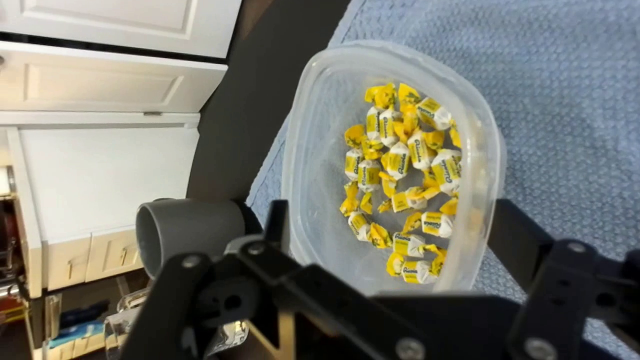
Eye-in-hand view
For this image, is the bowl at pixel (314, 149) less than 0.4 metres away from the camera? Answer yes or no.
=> Yes
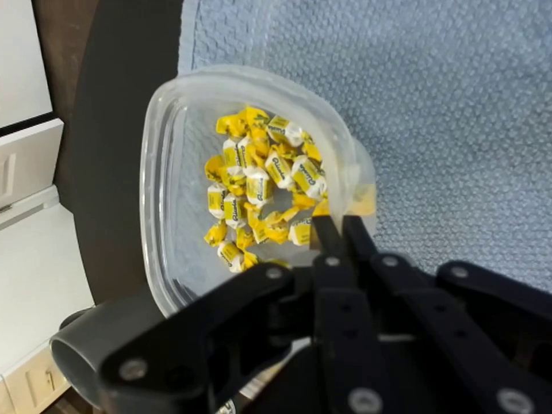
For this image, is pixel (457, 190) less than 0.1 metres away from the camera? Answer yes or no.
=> No
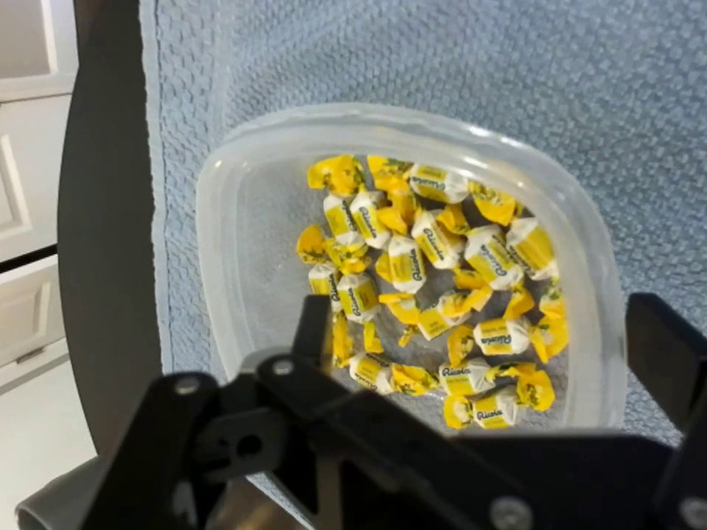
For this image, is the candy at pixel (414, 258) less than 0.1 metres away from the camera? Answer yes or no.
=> No
